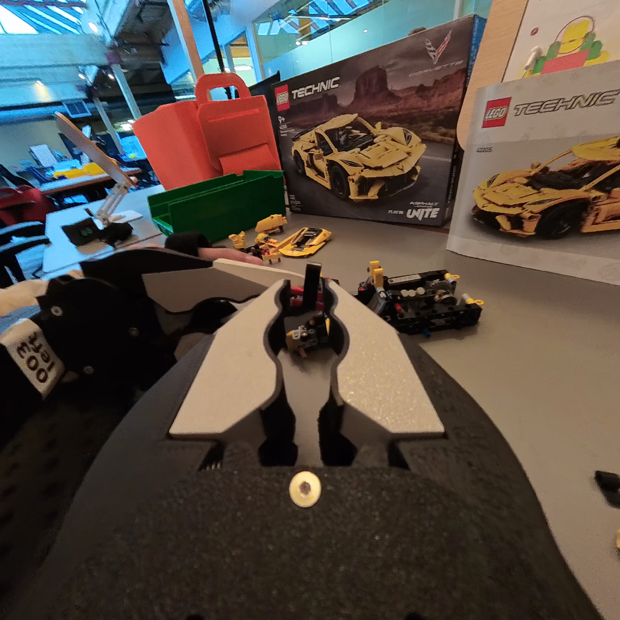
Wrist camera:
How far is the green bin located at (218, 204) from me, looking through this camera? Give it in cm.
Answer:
55.8 cm
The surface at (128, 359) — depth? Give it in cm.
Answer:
16.3 cm
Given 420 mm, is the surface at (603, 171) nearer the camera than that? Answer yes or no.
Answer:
yes
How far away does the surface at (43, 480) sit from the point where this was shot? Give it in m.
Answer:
0.178 m
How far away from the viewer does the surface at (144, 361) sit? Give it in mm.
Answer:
164 mm
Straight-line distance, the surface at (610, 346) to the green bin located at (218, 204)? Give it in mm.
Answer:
619 mm
